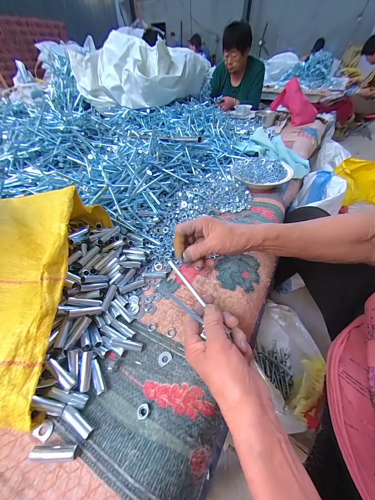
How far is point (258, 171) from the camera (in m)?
0.548
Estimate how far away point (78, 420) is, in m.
0.199
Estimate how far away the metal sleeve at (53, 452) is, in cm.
18.7
